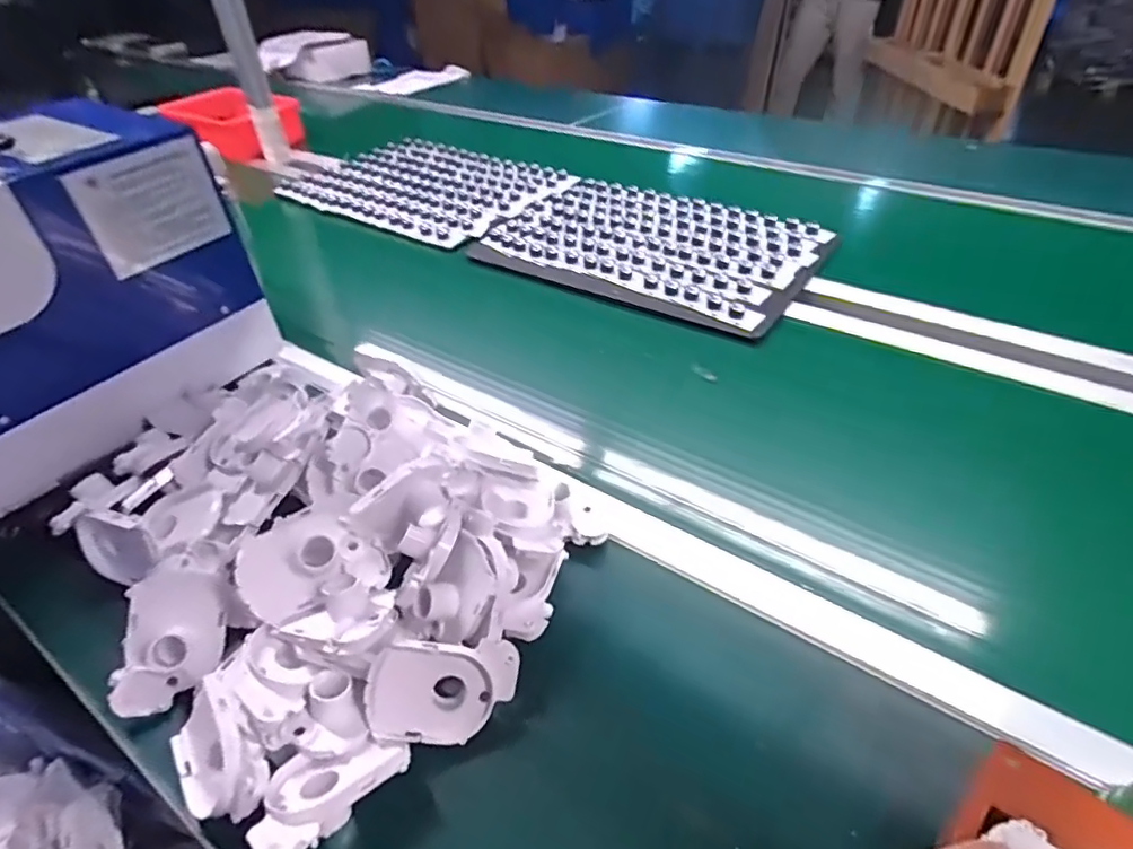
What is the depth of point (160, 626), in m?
0.47
